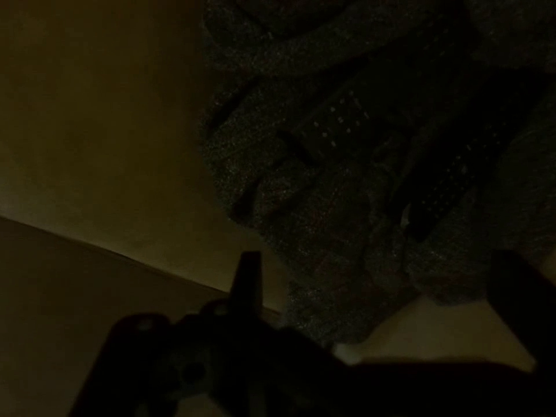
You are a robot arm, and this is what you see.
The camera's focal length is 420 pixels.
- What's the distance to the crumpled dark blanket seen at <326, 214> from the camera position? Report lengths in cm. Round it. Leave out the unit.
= 38
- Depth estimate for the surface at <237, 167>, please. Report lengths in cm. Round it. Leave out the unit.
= 36
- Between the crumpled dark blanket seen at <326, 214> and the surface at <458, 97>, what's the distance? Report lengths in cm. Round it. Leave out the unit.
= 15
